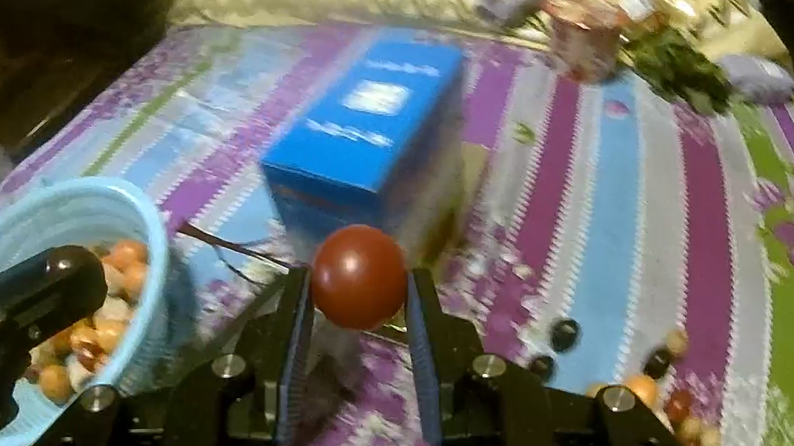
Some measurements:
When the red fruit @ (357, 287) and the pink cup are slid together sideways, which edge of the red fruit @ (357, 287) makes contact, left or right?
right
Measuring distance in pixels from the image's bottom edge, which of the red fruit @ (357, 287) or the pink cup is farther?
the pink cup
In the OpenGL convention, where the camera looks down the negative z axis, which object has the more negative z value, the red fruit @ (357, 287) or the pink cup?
the pink cup
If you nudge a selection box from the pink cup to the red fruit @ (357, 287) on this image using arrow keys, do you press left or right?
left
